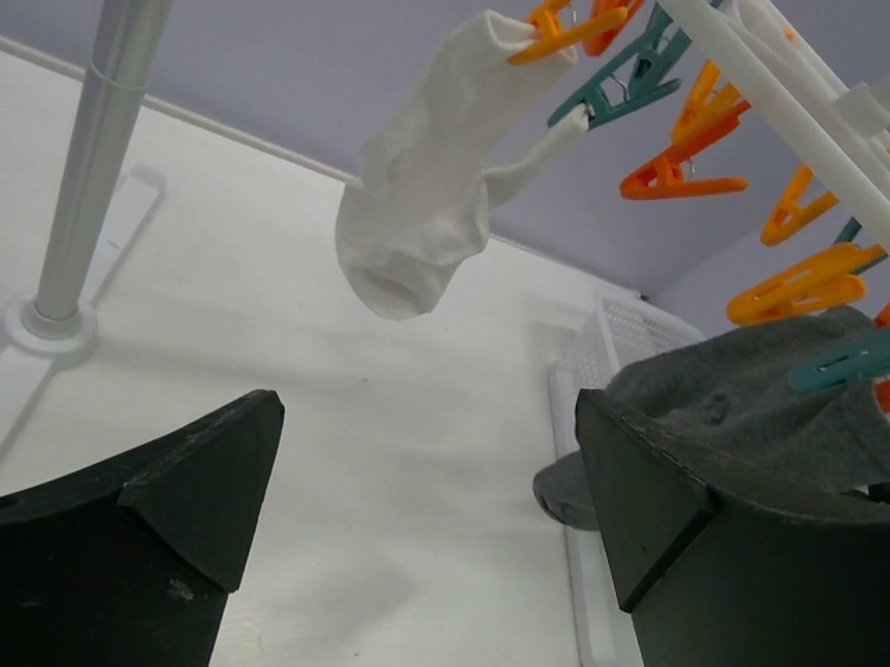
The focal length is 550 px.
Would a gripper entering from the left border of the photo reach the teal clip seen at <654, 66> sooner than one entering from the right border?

no

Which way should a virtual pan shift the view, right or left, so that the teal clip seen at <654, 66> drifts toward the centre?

right

